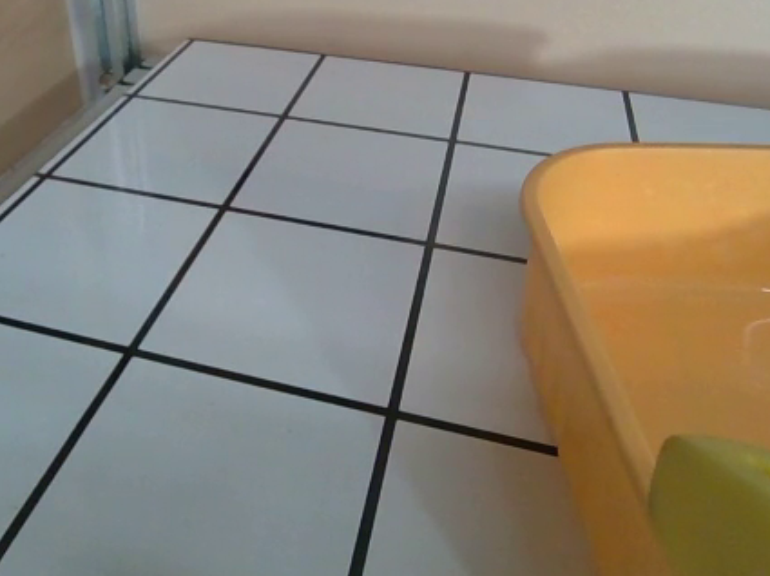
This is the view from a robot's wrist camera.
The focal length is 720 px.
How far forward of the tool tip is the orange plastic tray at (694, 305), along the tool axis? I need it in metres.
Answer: 0.168
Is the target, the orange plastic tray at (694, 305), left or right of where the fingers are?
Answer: right
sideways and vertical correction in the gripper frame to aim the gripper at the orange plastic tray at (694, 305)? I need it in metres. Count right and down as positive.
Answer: (0.161, 0.087)
